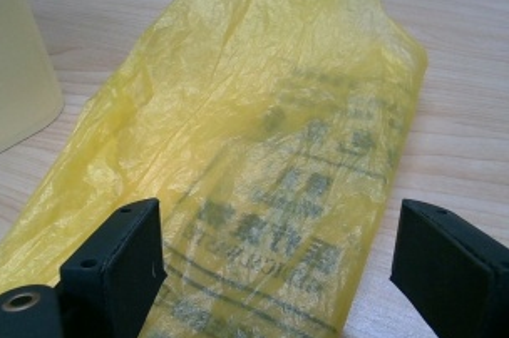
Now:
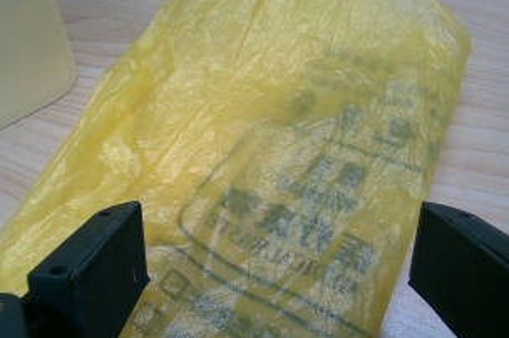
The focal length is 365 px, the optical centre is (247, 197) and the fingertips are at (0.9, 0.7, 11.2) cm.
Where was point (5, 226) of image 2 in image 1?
out of view
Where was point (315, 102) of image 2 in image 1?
[283, 119]
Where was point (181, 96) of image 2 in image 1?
[160, 119]
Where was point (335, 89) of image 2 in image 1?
[302, 106]
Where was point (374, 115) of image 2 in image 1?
[337, 128]
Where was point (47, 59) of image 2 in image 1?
[34, 90]
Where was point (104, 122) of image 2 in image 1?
[88, 147]
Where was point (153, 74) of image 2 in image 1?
[133, 100]
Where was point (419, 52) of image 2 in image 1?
[378, 68]
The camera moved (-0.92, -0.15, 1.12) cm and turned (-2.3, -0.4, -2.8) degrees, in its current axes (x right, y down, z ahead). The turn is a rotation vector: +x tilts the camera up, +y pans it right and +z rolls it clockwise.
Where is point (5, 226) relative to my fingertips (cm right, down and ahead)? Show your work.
Same point in image 1: out of view, so can't triangulate
Depth ≈ 11.8 cm
Right of the camera = (x − centre x) × depth ÷ focal length = (5 − 247) × 11.8 ÷ 365 = -7.8 cm
Down from the camera = (y − centre y) × depth ÷ focal length = (226 − 197) × 11.8 ÷ 365 = 0.9 cm
From the fingertips = (right, down, depth) − fingertips = (-7.8, 0.9, 11.8) − (0.9, 0.7, 11.2) = (-8.7, 0.2, 0.6) cm
Would closing now pinch that exact spot? no
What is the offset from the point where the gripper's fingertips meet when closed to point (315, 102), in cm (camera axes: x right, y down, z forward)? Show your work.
Same point in image 1: (283, 119)
Lens distortion: small
Corrected for the turn = (283, 119) rotated by (2.3, 0.4, 2.8) degrees = (290, 105)
Parallax in x = 290 − 315 = -25 px
Pixels from centre = 290 − 247 = 43 px
Depth = (focal length × move right − pixels from centre × move ahead) ÷ parallax = (365 × (-0.92) − 43 × 1.12) ÷ (-25) = (-335.8 − 48.16) ÷ (-25) = -383.96 ÷ (-25) = 15.4 cm
Right of the camera = (x − centre x) × depth ÷ focal length = (315 − 247) × 15.4 ÷ 365 = 2.9 cm
Down from the camera = (y − centre y) × depth ÷ focal length = (102 − 197) × 15.4 ÷ 365 = -4.0 cm
From the fingertips = (right, down, depth) − fingertips = (2.9, -4.0, 15.4) − (0.9, 0.7, 11.2) = (2.0, -4.7, 4.2) cm
Would closing now pinch that exact spot? no
